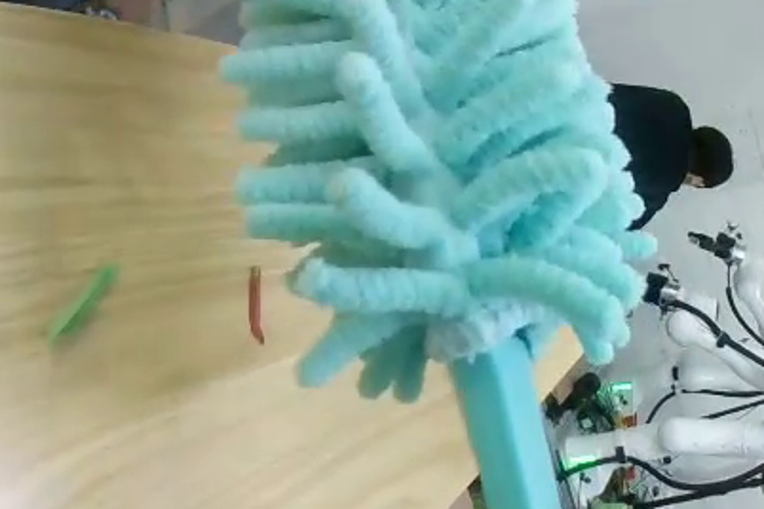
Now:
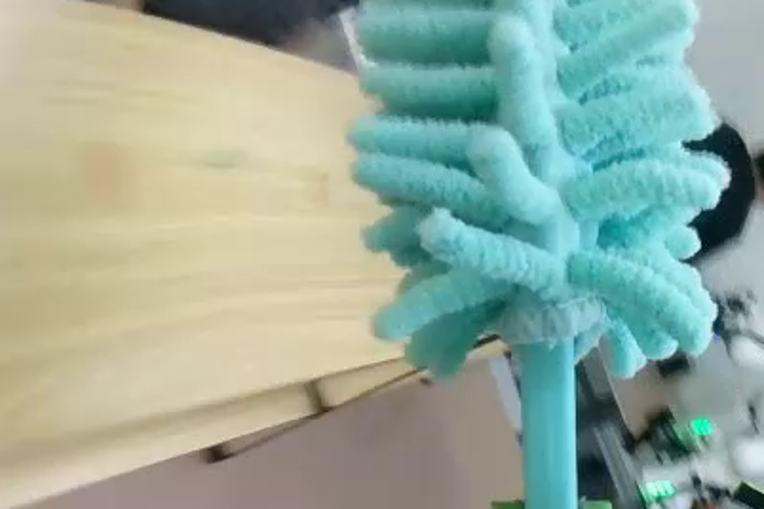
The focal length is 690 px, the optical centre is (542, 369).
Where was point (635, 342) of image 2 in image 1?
moved
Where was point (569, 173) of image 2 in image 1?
moved
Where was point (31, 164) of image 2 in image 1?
out of view
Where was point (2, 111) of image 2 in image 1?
out of view
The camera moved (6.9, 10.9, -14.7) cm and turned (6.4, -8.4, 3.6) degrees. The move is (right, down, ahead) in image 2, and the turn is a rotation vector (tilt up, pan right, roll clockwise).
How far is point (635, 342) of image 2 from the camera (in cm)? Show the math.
In image 1: it moved, so can't triangulate
Depth by eye ≈ 13.1 cm
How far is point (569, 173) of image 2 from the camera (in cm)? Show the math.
In image 1: it moved, so can't triangulate
Depth by eye ≈ 11.1 cm
